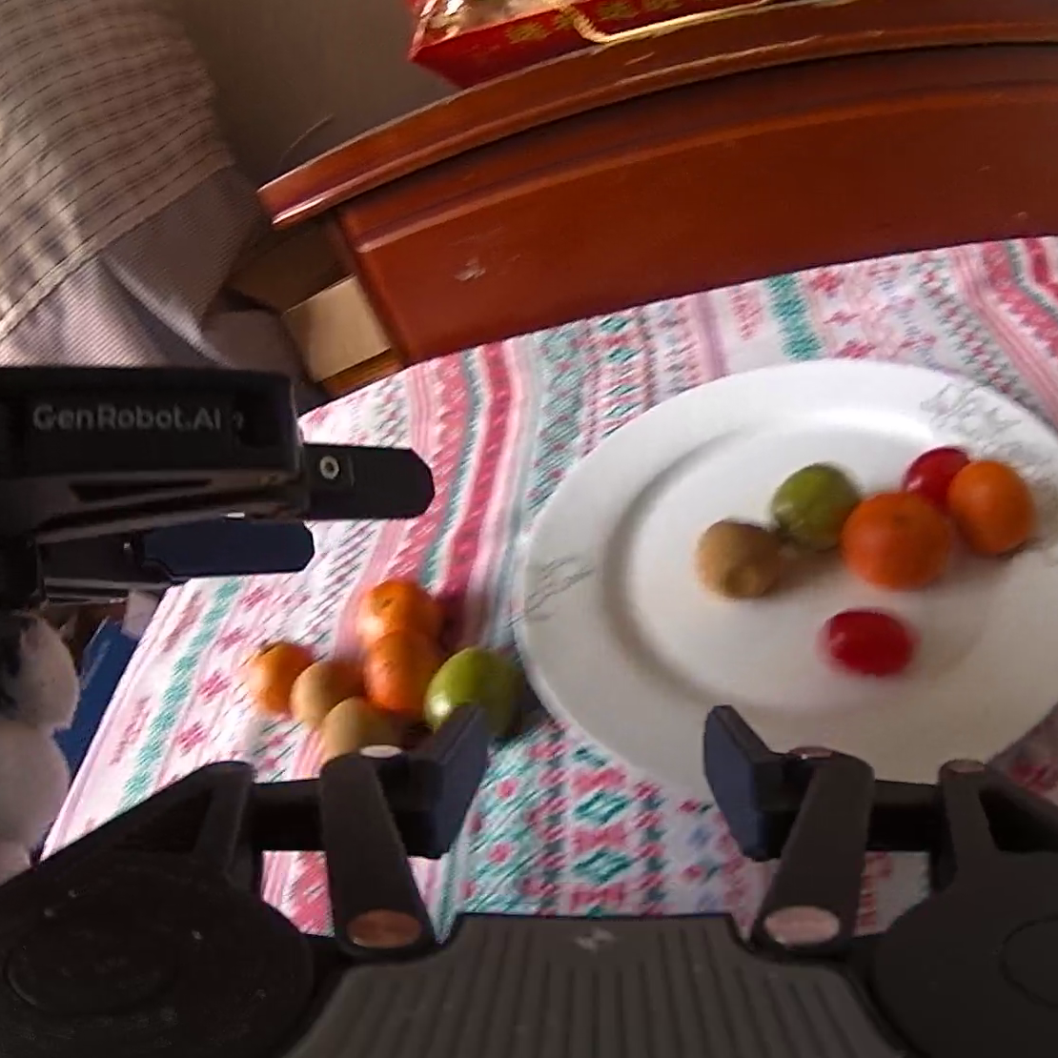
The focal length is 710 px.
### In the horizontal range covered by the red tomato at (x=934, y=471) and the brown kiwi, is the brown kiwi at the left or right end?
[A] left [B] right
[A]

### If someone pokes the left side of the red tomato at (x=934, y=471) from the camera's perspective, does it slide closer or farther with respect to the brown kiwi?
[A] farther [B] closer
[A]

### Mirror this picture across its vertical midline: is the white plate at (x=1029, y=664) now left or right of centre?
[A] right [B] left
[B]

